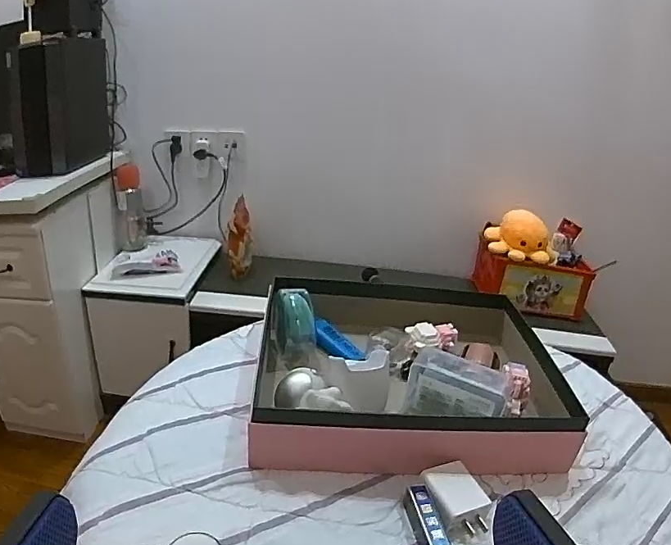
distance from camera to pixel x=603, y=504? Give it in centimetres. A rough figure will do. Depth: 35 cm.
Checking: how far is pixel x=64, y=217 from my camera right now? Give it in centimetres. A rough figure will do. About 110 cm from the camera.
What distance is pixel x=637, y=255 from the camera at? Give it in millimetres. Estimated at 1519 mm.
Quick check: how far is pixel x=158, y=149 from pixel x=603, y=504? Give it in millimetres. About 1443 mm apart.
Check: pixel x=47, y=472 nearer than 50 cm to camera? no
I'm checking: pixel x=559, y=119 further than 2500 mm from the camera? no
